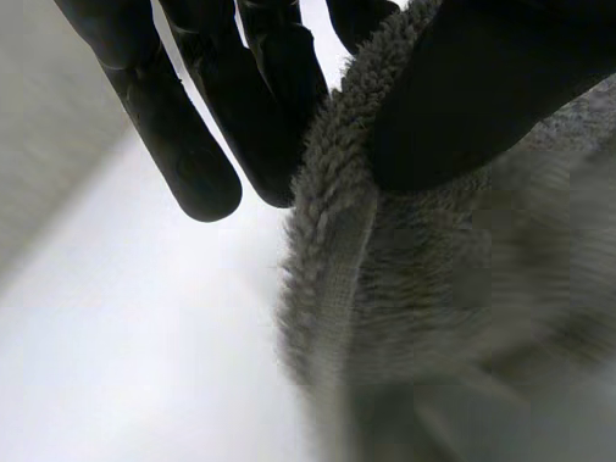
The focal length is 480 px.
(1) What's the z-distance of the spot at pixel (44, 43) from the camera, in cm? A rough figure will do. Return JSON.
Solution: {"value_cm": 54}
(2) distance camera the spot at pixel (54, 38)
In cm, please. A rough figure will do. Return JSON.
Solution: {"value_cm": 54}
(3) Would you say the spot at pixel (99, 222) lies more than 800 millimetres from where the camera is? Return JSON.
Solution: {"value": false}
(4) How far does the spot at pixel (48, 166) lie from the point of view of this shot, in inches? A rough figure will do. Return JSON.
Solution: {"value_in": 23}
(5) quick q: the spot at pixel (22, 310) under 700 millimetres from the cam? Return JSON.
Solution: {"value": true}
